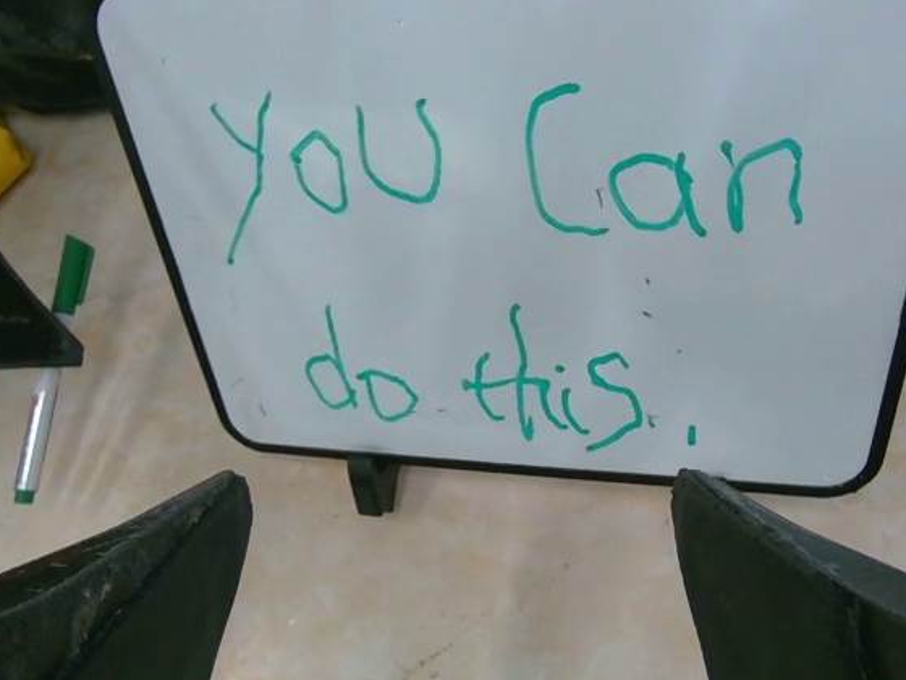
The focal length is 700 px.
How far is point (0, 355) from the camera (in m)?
0.33
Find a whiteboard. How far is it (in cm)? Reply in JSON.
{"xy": [549, 217], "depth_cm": 25.3}
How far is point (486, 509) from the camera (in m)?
0.34
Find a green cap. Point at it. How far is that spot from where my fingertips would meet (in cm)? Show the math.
Where the fingertips would meet: pixel (462, 485), depth ≈ 14.9 cm
Green cap: pixel (78, 255), depth ≈ 36.5 cm
Forward = object depth − fingertip depth = 36.5 − 14.9 = 21.6 cm
Right of the fingertips ≈ -20.8 cm
Down from the fingertips ≈ -9.1 cm
Distance = √(forward² + right² + down²) = √(21.6² + (-20.8)² + (-9.1)²) = 31.3 cm
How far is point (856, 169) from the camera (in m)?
0.22
